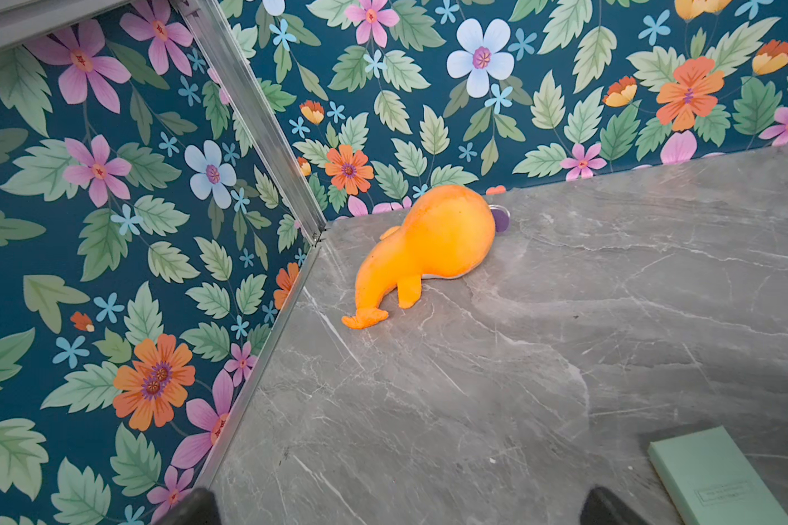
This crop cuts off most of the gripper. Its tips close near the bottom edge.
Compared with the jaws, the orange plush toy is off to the right.
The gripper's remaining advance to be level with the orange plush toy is 372 mm.
